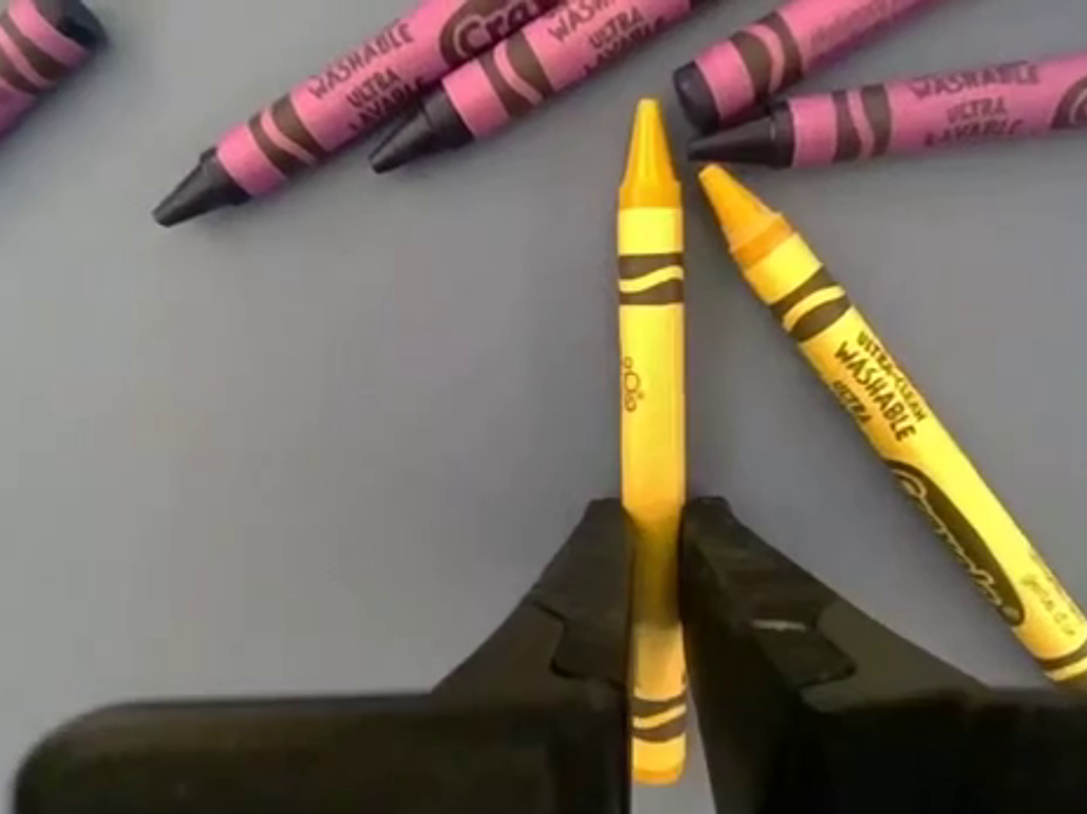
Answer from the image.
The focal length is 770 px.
(1) What's the end-to-end length of the yellow crayon @ (649, 329)?
[A] 3.6 in [B] 2.1 in
Solution: [A] 3.6 in
